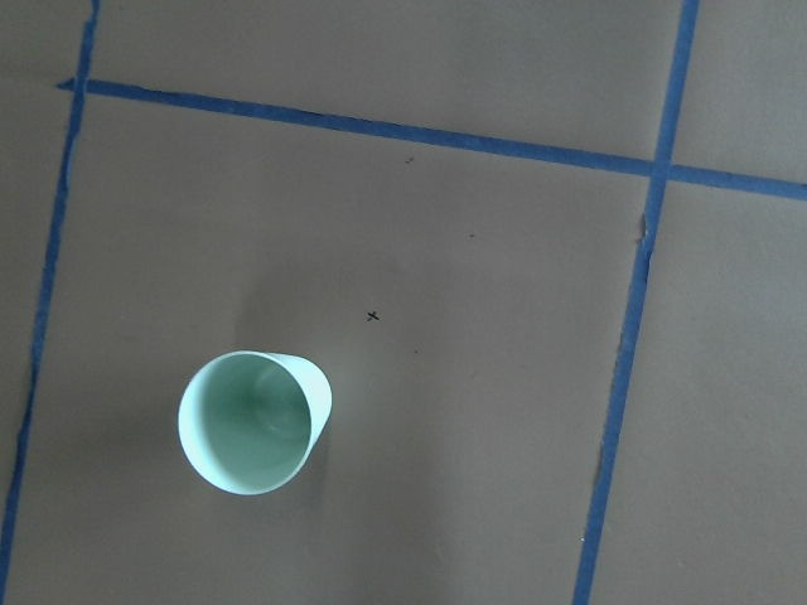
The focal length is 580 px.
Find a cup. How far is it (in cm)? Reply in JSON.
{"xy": [254, 409], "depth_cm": 39.2}
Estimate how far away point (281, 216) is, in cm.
39.7
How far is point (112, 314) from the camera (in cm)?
41.0
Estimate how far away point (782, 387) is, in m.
0.36
